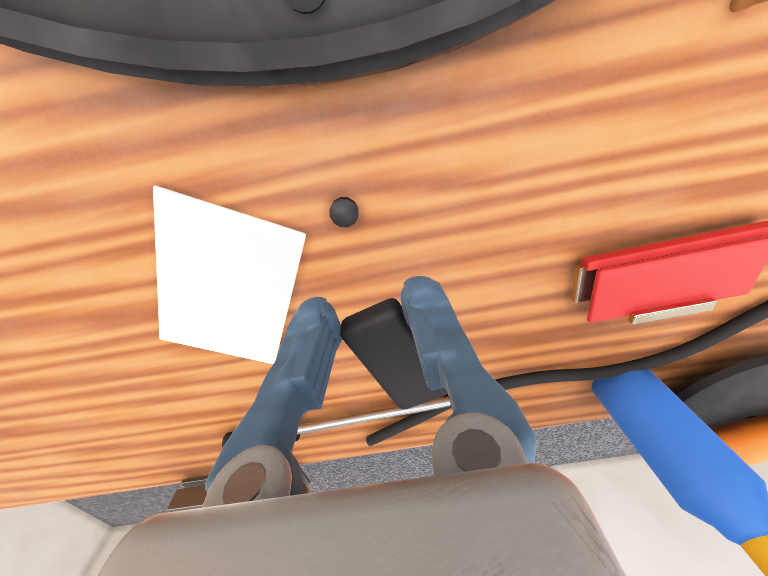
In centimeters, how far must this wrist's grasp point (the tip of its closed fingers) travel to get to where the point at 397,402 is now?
5.1

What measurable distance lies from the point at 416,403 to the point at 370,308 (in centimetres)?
5.6

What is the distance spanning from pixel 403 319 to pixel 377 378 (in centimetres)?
3.4

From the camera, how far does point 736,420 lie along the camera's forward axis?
30.4cm

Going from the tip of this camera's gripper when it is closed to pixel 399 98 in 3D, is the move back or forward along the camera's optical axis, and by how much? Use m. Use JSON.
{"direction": "forward", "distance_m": 0.047}

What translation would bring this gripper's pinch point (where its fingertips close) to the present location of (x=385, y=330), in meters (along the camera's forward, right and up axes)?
(-0.006, 0.006, -0.008)

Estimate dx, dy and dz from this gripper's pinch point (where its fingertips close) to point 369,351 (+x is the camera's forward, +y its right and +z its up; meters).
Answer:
(0.000, -0.001, -0.017)

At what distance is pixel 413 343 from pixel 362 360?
0.077ft

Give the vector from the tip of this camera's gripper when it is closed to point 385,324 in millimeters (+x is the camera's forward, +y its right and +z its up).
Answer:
(-8, 6, -5)

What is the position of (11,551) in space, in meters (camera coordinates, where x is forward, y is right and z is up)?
(1.658, -2.108, -1.491)

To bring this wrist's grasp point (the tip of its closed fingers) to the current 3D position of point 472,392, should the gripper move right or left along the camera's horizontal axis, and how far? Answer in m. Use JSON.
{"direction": "right", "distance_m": 0.027}

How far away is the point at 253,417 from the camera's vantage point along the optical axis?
0.081m

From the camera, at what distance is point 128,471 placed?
377 millimetres

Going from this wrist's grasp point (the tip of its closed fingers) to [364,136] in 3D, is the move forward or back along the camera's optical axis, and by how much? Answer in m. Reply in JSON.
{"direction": "forward", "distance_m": 0.057}

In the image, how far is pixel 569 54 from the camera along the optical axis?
161mm

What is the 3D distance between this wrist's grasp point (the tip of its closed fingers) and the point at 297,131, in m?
0.127

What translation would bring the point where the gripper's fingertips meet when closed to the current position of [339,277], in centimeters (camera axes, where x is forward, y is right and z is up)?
(11.0, -3.0, 1.8)

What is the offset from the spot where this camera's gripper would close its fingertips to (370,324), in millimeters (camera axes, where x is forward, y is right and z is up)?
(-7, 0, -5)

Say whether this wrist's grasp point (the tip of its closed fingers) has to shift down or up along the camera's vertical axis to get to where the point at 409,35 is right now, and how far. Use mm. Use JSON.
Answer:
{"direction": "up", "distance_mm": 119}

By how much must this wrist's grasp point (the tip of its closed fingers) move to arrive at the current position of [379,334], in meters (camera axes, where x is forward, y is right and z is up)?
(-0.005, 0.004, -0.009)
